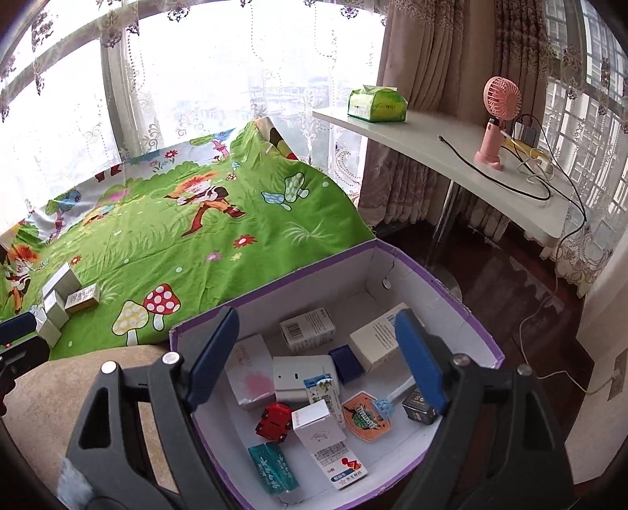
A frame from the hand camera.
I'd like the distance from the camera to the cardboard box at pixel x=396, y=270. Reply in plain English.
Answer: Close to 332 mm.
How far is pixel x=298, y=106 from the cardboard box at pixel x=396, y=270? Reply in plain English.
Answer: Approximately 656 mm.
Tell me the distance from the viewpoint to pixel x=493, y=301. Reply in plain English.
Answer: Approximately 1046 mm.
